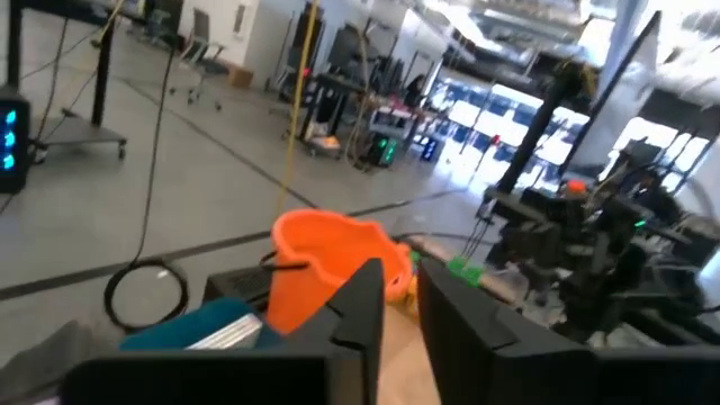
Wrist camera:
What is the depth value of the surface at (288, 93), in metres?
6.17m
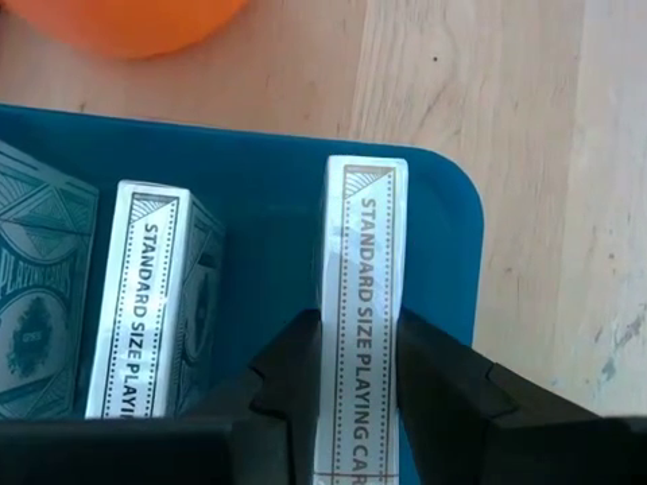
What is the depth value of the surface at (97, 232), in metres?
0.17m
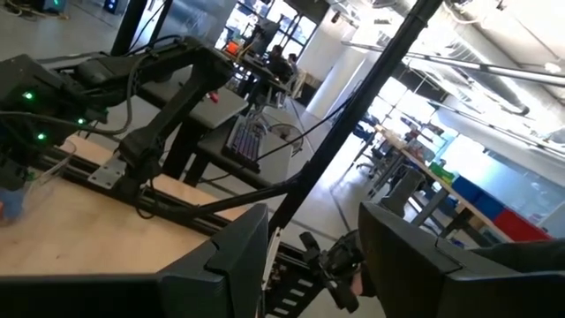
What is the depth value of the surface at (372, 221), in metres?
0.09m
